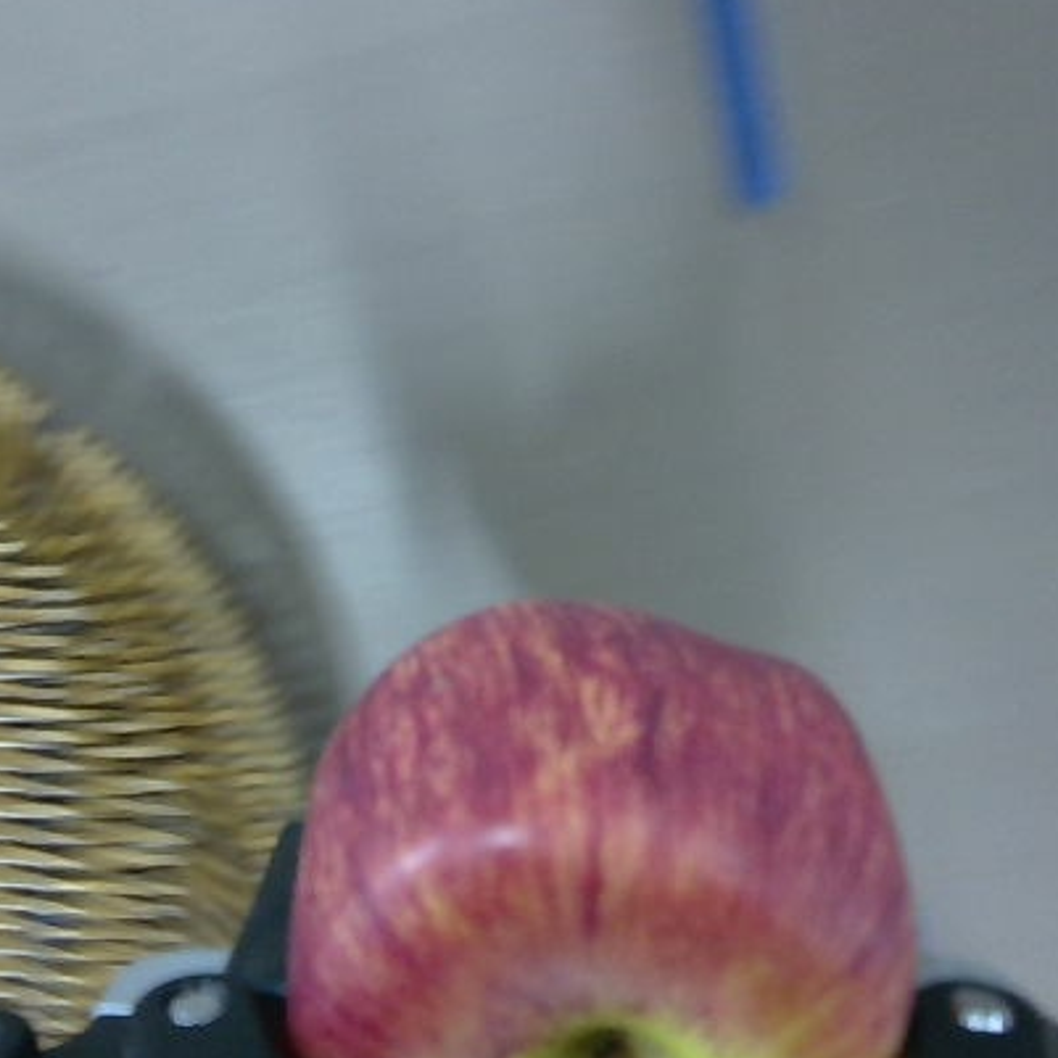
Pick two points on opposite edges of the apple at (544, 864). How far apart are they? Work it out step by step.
True size ≈ 5.4 cm
Edges: (299, 864), (903, 864)
Size in pixels = 903 − 299 = 604 px
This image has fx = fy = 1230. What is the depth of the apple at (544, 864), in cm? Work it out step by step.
Distance from the camera = focal length × true size / size in pixels = 1230 × 5.4 / 604 = 11.0 cm
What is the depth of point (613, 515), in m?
0.259
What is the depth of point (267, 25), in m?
0.245
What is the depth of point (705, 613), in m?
0.262
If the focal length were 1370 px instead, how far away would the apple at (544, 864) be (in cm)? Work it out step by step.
Distance from the camera = focal length × true size / size in pixels = 1370 × 5.4 / 604 = 12.2 cm
